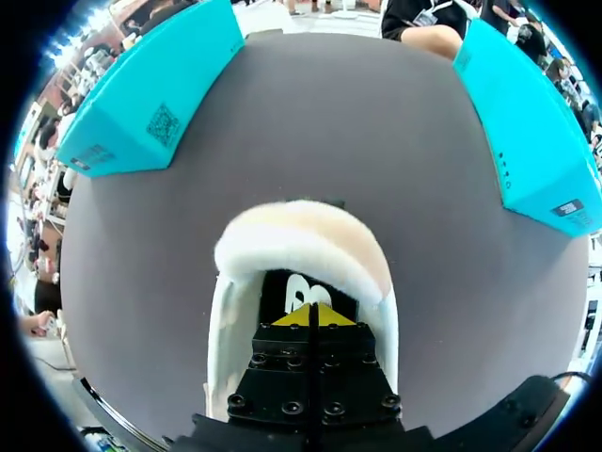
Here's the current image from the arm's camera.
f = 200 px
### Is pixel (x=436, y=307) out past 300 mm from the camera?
no

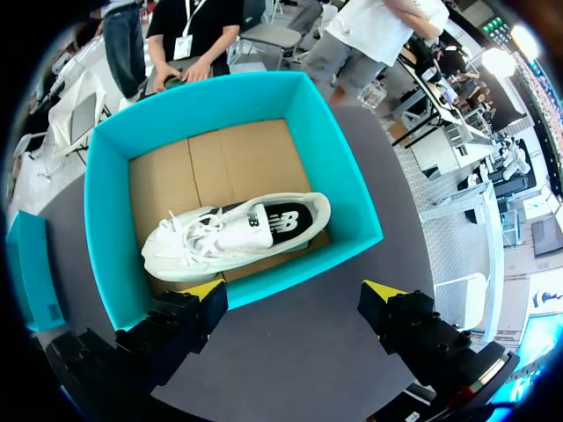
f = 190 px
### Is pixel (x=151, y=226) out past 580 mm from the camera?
no

